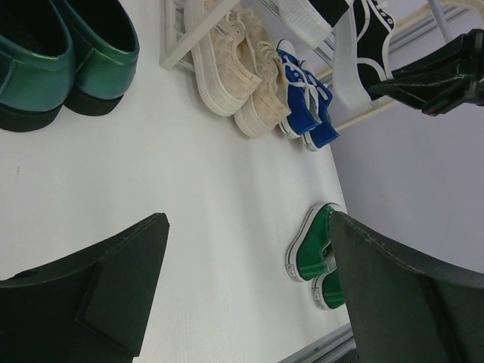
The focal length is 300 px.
What distance along the pointing axis separates the jaws from the black-and-white sneaker located at (364, 32)?
A: 8.2 inches B: 14.1 inches C: 42.4 inches D: 24.5 inches
Answer:
B: 14.1 inches
lateral offset of the black-and-white sneaker located at (364, 32) from the gripper fingers?
A: left 6.6 inches B: right 6.6 inches
Answer:
B: right 6.6 inches
Should the TCP slide left or right to align with the green dress shoe located at (38, 58)?
A: left B: right
Answer:
A: left
gripper pushed 9 inches where it points... still short of the green dress shoe located at (38, 58)?
A: No B: Yes
Answer:
A: No
